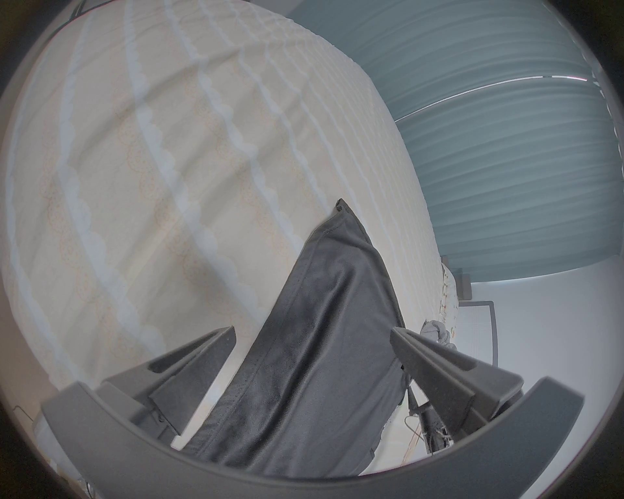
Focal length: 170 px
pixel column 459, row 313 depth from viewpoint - 45.2 inches
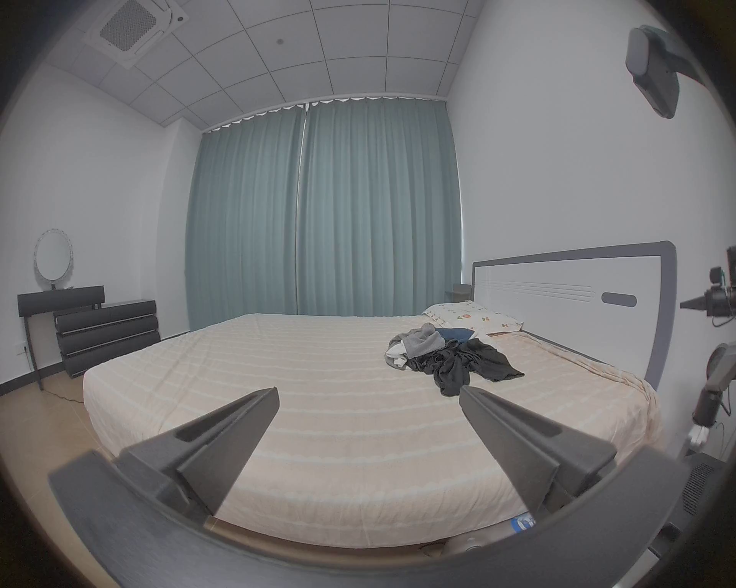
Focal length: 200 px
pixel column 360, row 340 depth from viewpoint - 40.6 inches
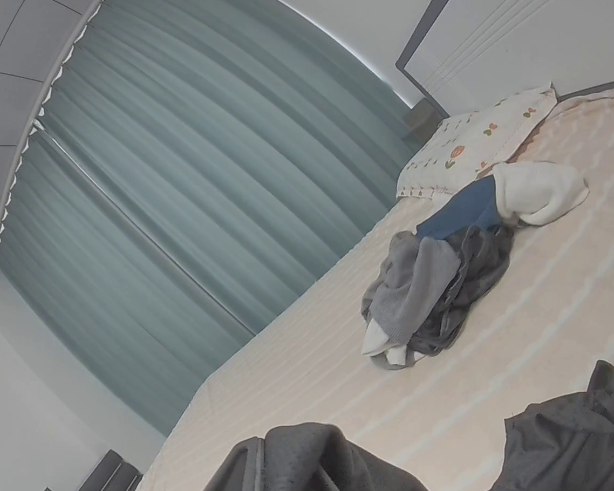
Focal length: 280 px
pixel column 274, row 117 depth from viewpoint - 63.2 inches
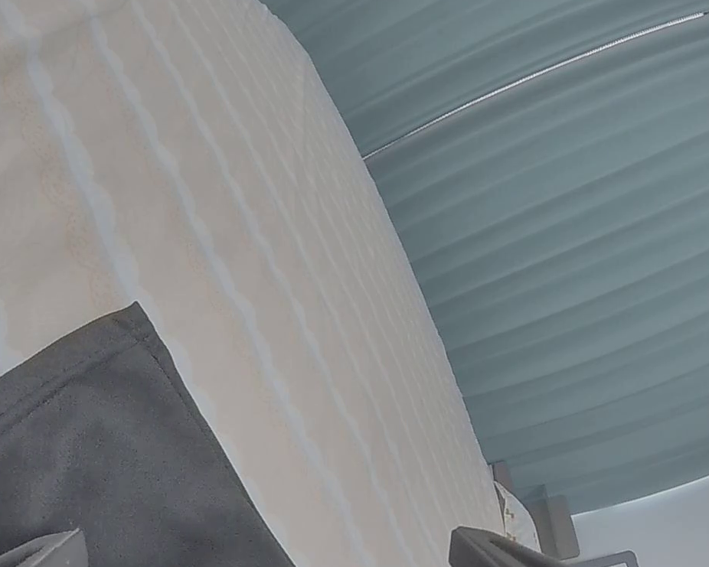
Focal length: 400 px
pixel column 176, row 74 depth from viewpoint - 11.9 inches
